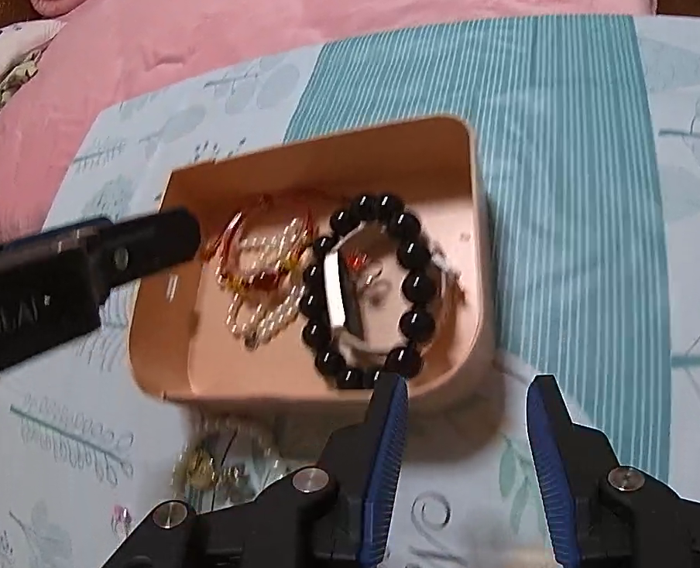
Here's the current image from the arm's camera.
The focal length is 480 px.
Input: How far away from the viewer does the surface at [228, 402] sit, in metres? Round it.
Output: Roughly 0.20 metres from the viewpoint.
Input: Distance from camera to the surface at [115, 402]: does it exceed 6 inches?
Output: yep
